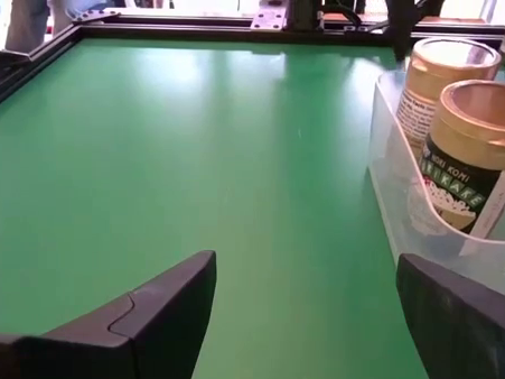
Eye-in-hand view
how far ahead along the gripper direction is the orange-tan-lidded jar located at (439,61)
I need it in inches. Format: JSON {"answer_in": 5.8}
